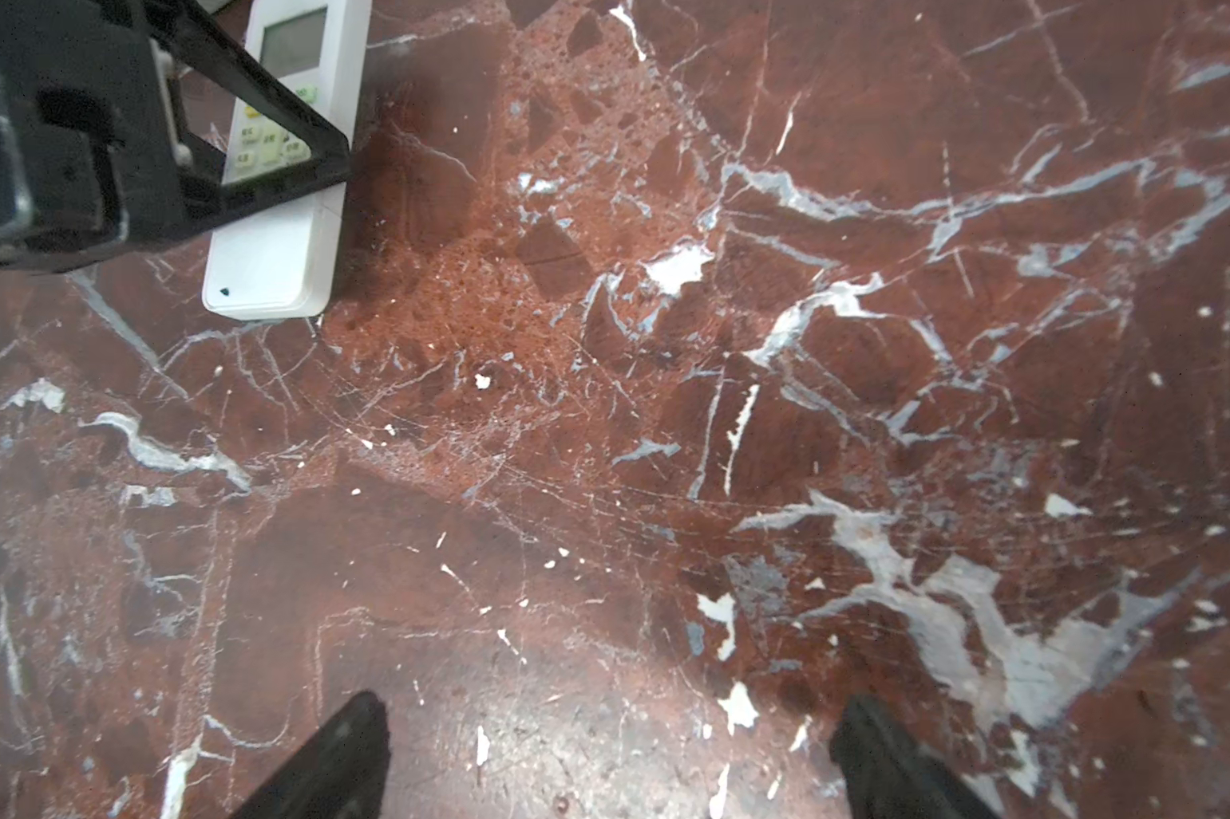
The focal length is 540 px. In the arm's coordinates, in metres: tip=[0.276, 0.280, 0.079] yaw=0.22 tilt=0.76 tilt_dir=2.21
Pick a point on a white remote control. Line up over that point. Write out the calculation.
White remote control: pixel (308, 22)
Spot straight below the gripper: (684, 645)
Offset right in the image ≈ -0.130 m
Offset up in the image ≈ 0.211 m
Image right, in the arm's axes = (cos(yaw), sin(yaw)) = (cos(0.22), sin(0.22)) = (0.976, 0.218)
Image up, in the arm's axes = (-sin(yaw), cos(yaw)) = (-0.218, 0.976)
Move = offset right · image right + offset up · image up = -0.130 · (0.976, 0.218) + 0.211 · (-0.218, 0.976) = (-0.173, 0.178) m
New position = tip + move = (0.276, 0.280) + (-0.173, 0.178) = (0.103, 0.458) m
Length of the move = √((-0.173)² + 0.178²) = 0.248 m
Lined up already (within 0.02 m)? 0.248 ≥ 0.02, so no
